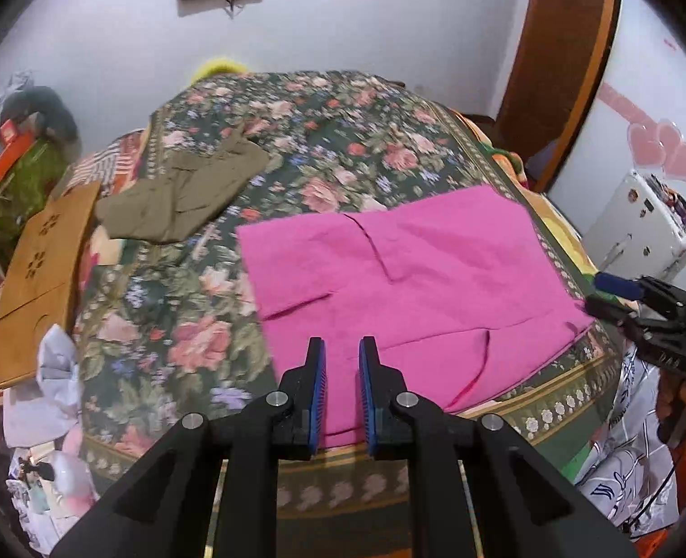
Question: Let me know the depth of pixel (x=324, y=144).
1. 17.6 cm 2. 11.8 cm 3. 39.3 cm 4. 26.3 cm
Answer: 3

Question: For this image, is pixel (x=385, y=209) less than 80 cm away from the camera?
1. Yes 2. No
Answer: 1

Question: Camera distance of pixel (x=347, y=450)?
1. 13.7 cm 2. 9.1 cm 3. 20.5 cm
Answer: 1

